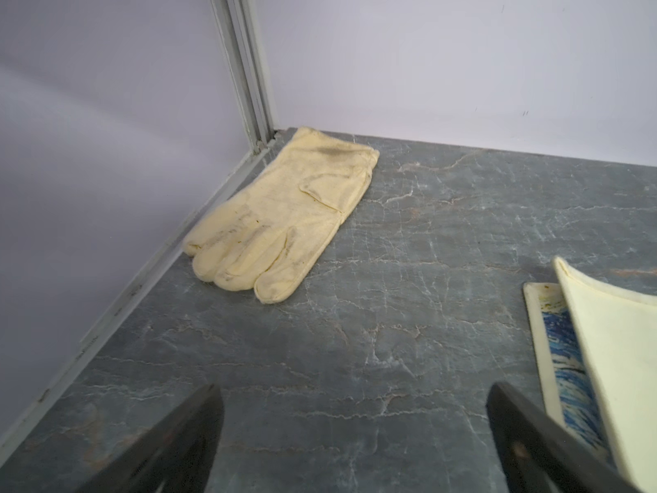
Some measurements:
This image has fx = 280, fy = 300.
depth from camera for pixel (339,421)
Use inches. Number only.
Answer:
7.0
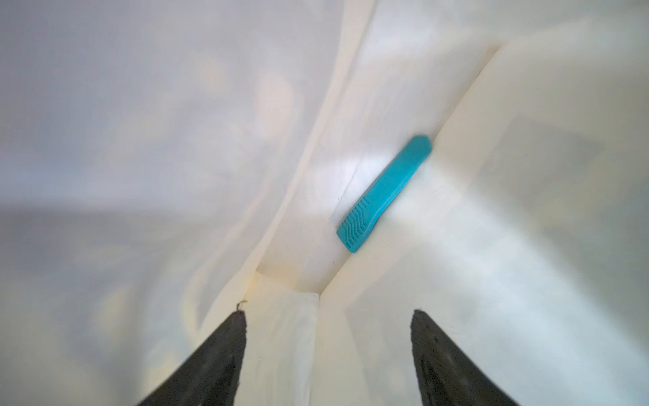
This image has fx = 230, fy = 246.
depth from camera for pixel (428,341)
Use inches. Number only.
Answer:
3.1
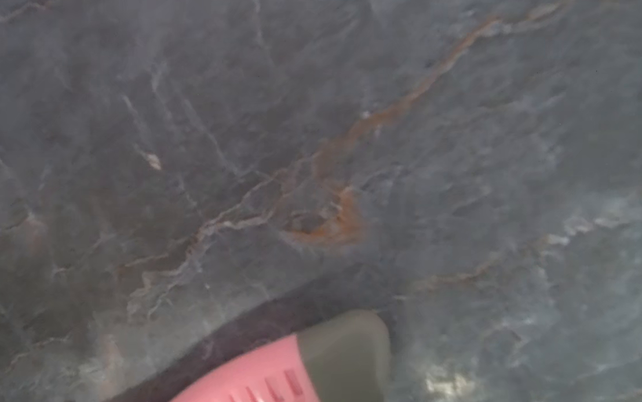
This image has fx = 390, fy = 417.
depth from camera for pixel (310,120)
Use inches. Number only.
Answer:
3.7
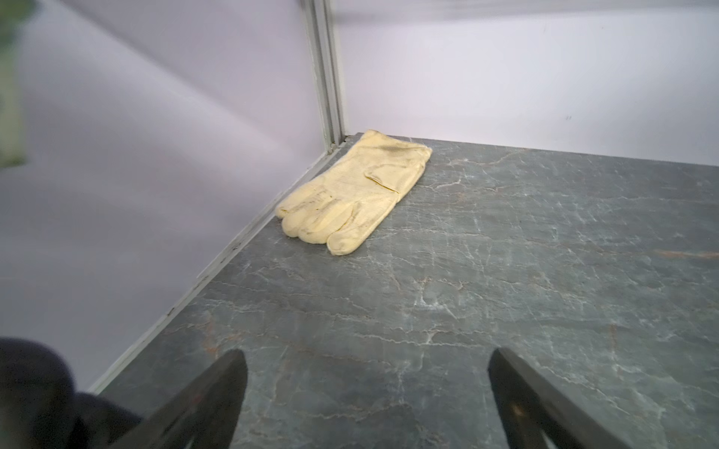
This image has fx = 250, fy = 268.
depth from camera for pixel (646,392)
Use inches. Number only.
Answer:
6.3
